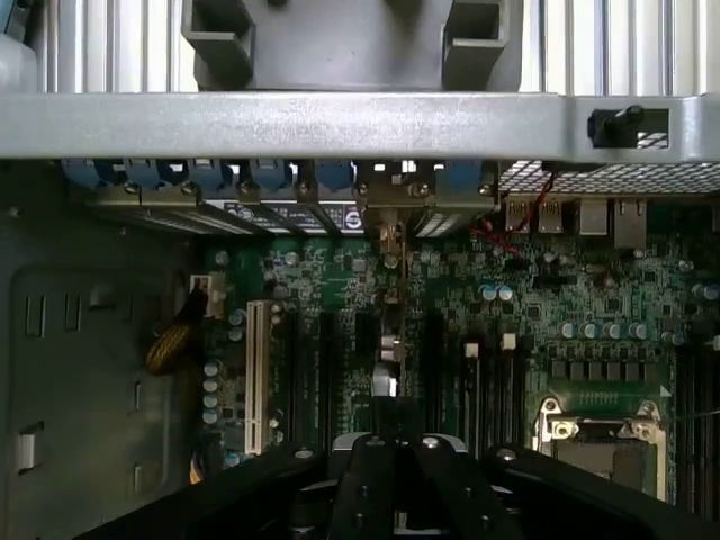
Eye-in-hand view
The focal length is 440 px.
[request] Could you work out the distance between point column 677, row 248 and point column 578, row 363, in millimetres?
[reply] The actual distance between point column 677, row 248 and point column 578, row 363 is close to 89 mm.
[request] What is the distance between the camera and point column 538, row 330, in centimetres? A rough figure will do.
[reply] Point column 538, row 330 has a depth from the camera of 25 cm.
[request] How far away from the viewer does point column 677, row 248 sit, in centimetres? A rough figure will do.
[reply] Seen from the camera, point column 677, row 248 lies at a depth of 25 cm.
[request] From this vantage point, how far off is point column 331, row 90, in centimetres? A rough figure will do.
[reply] Relative to the camera, point column 331, row 90 sits at a depth of 28 cm.
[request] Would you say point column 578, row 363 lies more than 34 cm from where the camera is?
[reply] no
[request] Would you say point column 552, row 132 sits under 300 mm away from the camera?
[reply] yes
